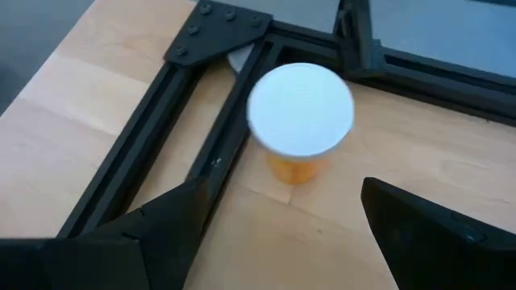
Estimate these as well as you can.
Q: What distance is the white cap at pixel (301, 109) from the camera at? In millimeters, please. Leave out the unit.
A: 114
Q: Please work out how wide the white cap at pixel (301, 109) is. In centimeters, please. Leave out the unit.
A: 4.5
